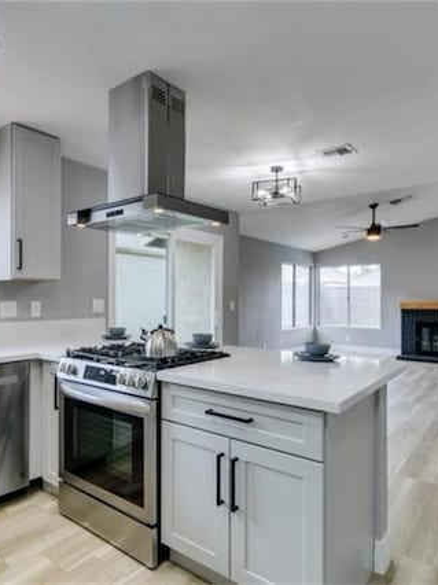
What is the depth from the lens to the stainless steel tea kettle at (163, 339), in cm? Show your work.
Opposite edges: (144, 346), (178, 347)
Real size parallel to the image plane ≈ 19.1 cm
Size in the image = √((178 − 144)² + (347 − 346)²) = 34 px
Focal length ≈ 410 px
Distance from the camera = focal length × real size ÷ size in the image = 410 × 19.1 ÷ 34 = 230.3 cm
